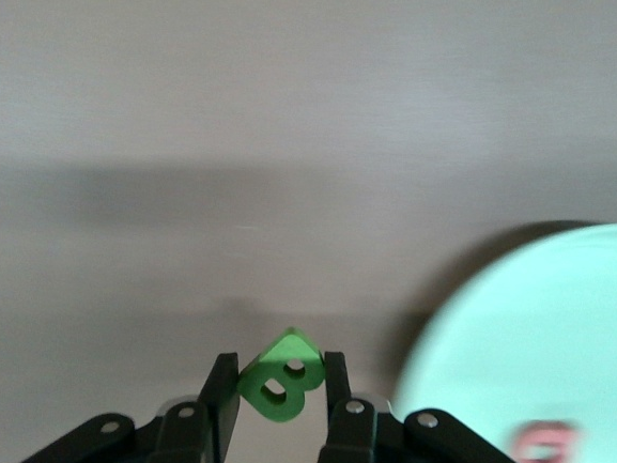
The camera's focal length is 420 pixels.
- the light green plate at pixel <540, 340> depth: 21.7 cm
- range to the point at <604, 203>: 20.9 cm
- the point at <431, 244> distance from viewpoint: 20.8 cm
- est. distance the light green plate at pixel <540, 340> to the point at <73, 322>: 24.1 cm
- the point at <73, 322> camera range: 20.8 cm
